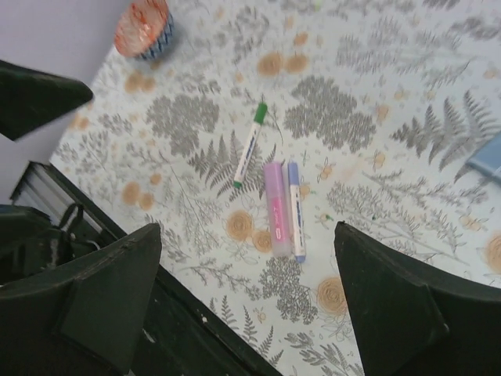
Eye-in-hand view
Q: Is the separation between the pink highlighter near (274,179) and the tool tip below 0.2 m?
(A) No (B) Yes
A: A
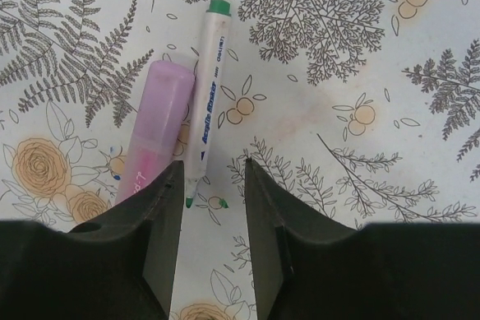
Q: Is the separation between the small lilac cap near (168,85) and the tool tip below 0.03 m?
(A) No (B) Yes
A: A
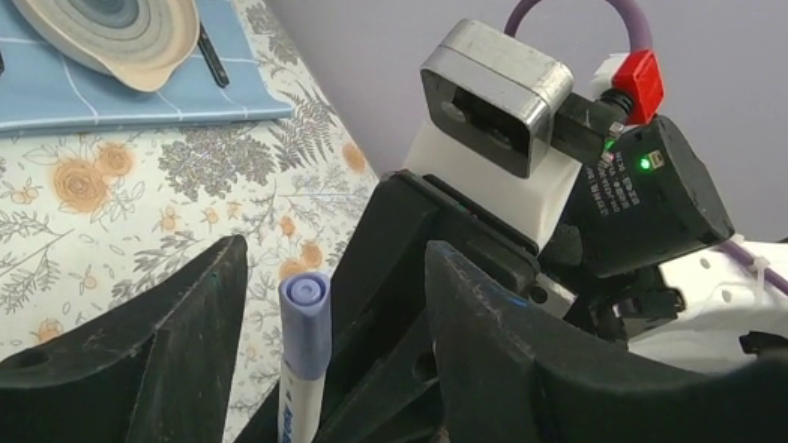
Q: Is the separation between the small lilac-blue pen cap and the tool tip below 0.04 m?
(A) No (B) Yes
A: B
